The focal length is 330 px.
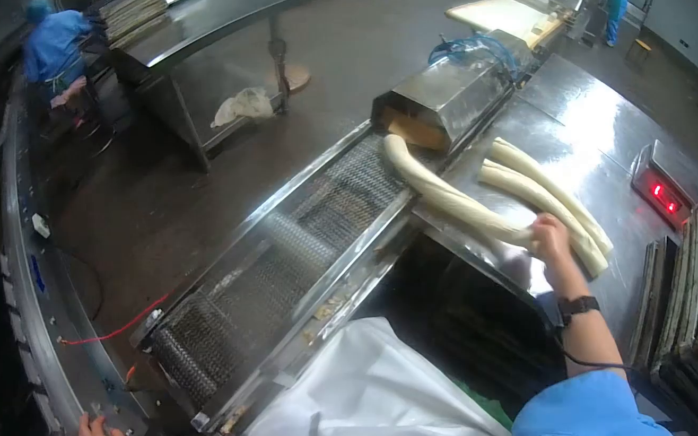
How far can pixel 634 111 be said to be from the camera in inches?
38.14

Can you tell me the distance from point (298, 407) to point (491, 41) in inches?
45.77

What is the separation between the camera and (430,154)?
70.2 cm

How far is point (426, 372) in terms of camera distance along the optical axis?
50.2cm

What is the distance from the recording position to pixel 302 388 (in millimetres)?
625

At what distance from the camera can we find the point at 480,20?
1197mm

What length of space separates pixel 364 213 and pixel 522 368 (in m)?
0.491

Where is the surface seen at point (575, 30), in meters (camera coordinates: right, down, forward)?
(1.806, -1.589, 1.867)

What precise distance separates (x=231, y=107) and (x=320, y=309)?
4.853ft

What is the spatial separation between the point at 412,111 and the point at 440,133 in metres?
0.081

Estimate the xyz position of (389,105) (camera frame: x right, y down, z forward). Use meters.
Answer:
(0.091, -0.260, 0.722)

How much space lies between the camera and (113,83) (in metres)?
1.810

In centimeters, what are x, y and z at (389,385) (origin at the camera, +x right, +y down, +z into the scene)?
(7.0, 30.2, 53.2)

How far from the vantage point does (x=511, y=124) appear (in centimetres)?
79.9

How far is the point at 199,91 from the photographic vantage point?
6.023 ft

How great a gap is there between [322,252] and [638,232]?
0.809 m

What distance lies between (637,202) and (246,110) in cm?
185.0

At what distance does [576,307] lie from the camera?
1.172 feet
